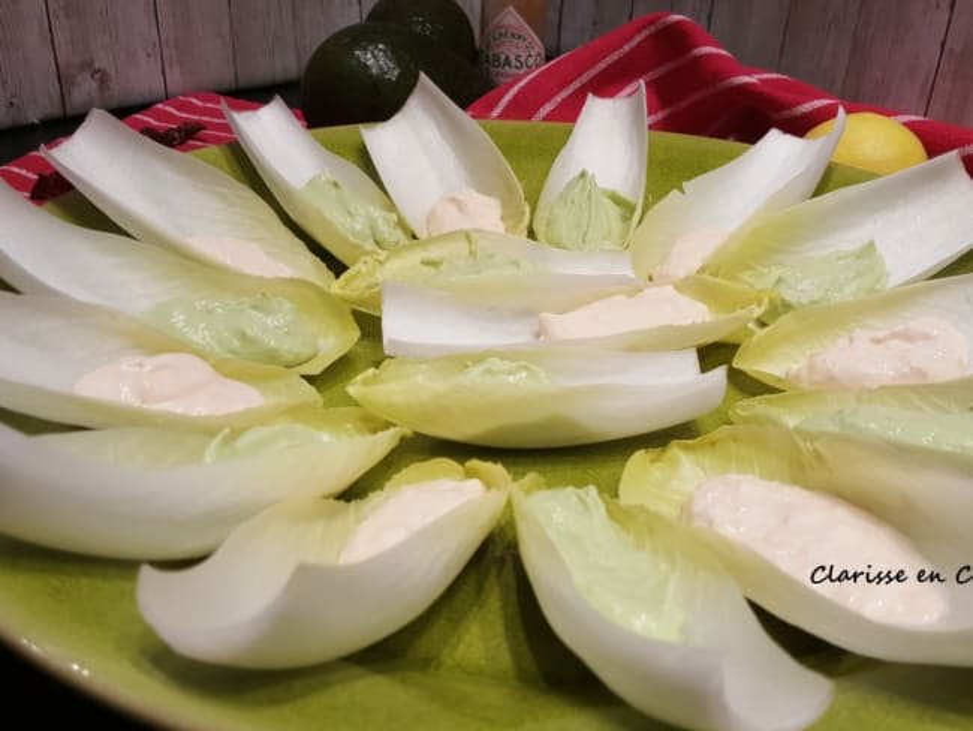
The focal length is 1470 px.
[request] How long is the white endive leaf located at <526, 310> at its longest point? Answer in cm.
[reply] Approximately 12.6 centimetres
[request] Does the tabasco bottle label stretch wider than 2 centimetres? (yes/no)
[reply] Yes
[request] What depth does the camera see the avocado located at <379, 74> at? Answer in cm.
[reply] Approximately 67.0 centimetres
